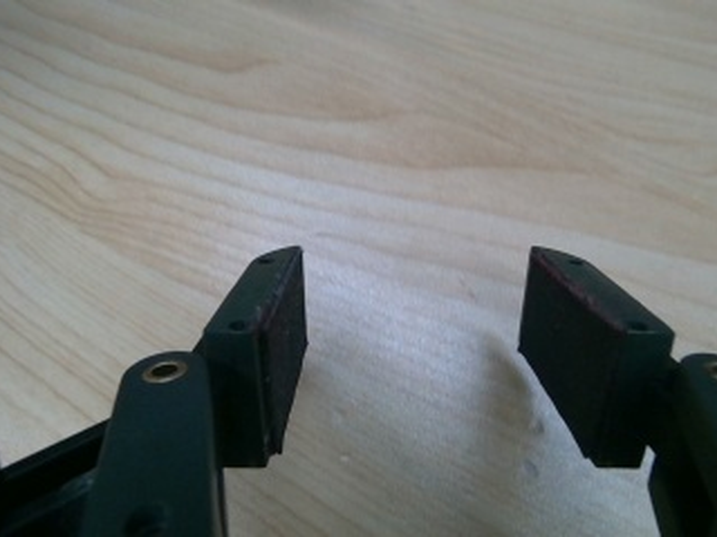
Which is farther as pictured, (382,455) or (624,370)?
(382,455)

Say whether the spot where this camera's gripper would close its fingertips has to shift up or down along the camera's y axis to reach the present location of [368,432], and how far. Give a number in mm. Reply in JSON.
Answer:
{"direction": "down", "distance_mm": 30}

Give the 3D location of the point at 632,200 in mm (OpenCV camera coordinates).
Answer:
(80, -20, 138)

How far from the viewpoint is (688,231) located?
133 mm

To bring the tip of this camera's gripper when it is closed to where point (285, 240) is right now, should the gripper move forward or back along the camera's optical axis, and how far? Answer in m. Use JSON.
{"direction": "forward", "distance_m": 0.021}

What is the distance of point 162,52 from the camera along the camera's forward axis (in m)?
0.174

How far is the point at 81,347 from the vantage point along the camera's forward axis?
0.118 m

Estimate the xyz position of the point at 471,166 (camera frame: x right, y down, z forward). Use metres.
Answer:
(0.034, -0.031, 0.145)

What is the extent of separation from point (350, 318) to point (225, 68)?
0.342 feet

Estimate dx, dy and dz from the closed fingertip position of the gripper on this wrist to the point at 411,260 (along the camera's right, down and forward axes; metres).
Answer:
(0.001, -0.009, 0.017)

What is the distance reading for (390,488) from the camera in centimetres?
10.1

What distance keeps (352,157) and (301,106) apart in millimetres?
28

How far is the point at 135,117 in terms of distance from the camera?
0.157 metres

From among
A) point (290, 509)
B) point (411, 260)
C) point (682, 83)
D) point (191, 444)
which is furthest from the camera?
point (682, 83)

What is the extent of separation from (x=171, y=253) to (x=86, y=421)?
0.147ft

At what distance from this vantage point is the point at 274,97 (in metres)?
0.161

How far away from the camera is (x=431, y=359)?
11.5cm

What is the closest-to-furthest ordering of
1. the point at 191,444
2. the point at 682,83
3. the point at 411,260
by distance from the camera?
the point at 191,444, the point at 411,260, the point at 682,83

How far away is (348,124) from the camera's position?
6.07 inches

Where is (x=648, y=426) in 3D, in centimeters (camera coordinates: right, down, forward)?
(4.3, 2.4, 7.1)

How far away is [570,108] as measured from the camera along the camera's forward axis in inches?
6.20

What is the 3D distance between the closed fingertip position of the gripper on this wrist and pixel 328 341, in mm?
24

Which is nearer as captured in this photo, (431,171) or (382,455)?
(382,455)

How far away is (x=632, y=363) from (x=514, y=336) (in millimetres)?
50

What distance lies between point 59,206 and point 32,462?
0.096 metres

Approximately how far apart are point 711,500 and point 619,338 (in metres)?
0.022

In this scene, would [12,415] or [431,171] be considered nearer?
[12,415]
